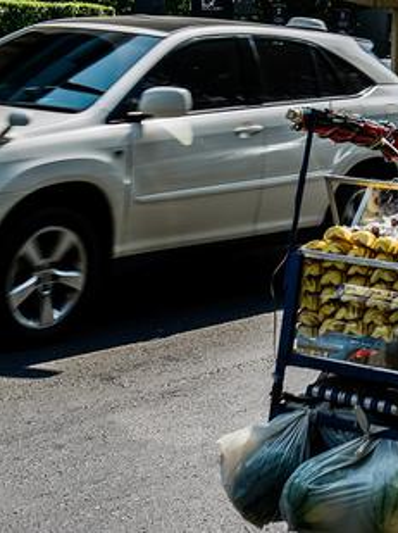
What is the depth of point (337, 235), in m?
3.906
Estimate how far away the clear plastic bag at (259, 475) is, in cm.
366.8
